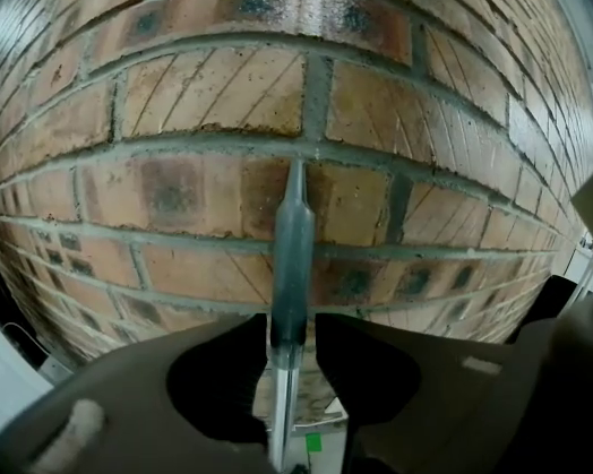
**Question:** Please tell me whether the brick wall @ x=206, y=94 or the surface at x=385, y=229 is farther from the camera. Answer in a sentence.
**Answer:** Comparing how far the brick wall @ x=206, y=94 and the surface at x=385, y=229 are from the camera, the farther is the surface at x=385, y=229.

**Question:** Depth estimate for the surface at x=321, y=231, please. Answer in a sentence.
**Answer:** The camera is separated from the surface at x=321, y=231 by 4.2 inches.

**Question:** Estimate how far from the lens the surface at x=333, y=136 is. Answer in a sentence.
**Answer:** Judging by eye, the surface at x=333, y=136 is 3.3 inches from the camera.

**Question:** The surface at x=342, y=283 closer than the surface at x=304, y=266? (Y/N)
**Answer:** N

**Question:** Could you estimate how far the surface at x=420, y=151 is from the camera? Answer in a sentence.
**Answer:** Measured from the camera, the surface at x=420, y=151 is 3.6 inches away.

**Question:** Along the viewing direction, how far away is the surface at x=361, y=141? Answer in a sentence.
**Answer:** The z-distance from the camera to the surface at x=361, y=141 is 3.4 inches.

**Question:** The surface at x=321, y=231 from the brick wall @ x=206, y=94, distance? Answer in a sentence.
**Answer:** As the crow flies, the surface at x=321, y=231 to the brick wall @ x=206, y=94 is 4.1 inches.

